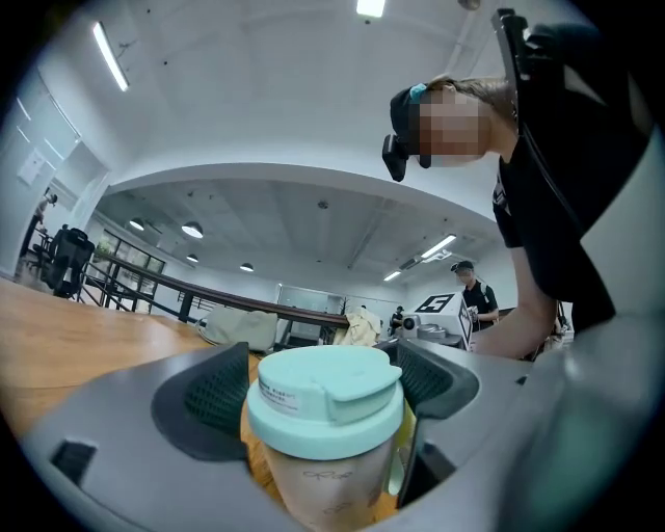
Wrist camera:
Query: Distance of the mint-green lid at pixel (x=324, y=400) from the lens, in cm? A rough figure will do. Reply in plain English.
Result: The mint-green lid at pixel (x=324, y=400) is at a depth of 5 cm.
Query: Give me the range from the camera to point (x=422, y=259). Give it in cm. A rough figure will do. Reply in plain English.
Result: The scene depth at point (x=422, y=259) is 393 cm.
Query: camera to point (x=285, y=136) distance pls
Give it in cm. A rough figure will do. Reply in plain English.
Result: The z-distance from the camera to point (x=285, y=136) is 136 cm.
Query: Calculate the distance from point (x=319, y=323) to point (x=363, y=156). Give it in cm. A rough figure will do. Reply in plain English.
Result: Going straight from point (x=319, y=323) to point (x=363, y=156) covers 152 cm.
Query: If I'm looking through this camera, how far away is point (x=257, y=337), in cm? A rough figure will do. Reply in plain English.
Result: Point (x=257, y=337) appears at a camera distance of 60 cm.
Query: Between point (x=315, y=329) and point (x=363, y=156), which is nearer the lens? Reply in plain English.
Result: For point (x=363, y=156) versus point (x=315, y=329), closer to the camera is point (x=363, y=156).
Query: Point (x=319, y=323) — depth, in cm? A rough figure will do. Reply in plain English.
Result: In this image, the depth of point (x=319, y=323) is roughly 86 cm.
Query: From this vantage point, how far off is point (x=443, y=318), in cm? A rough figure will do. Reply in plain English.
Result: The camera is separated from point (x=443, y=318) by 17 cm.
